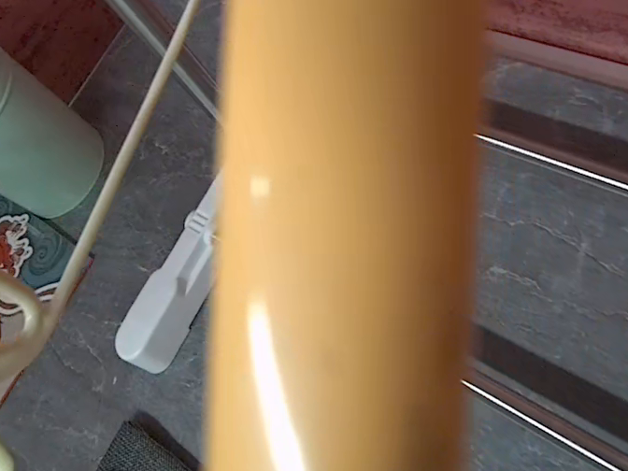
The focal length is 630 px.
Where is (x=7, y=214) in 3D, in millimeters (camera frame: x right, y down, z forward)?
(-329, -24, 663)

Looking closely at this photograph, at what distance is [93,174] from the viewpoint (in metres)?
0.642

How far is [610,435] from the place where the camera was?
0.419m

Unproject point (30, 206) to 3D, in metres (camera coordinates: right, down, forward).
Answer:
(-0.290, -0.029, 0.630)

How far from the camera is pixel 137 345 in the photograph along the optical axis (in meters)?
0.513

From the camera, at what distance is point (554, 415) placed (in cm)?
43.3

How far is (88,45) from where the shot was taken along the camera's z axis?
753 mm

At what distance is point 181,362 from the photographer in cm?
54.4

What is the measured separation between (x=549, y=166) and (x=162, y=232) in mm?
346

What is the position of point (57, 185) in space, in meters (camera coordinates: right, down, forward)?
(-0.256, -0.049, 0.613)

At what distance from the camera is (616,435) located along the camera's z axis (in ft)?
1.374

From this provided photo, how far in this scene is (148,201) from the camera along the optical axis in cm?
61.4

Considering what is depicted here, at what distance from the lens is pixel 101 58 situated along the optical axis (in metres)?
0.781
